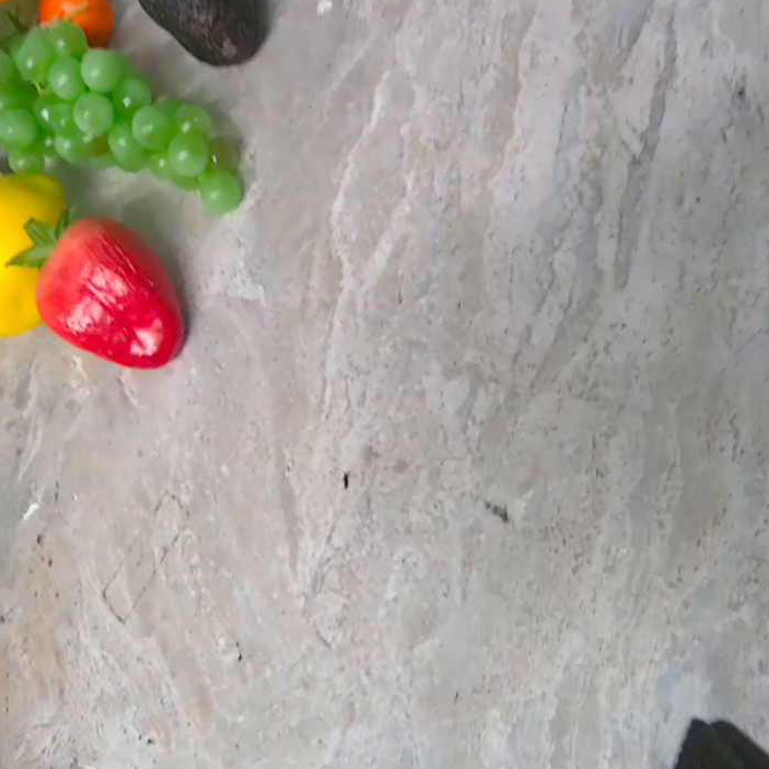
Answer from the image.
Could you tell me the width of the strawberry at (109, 305)?
My estimate is 5.4 cm.
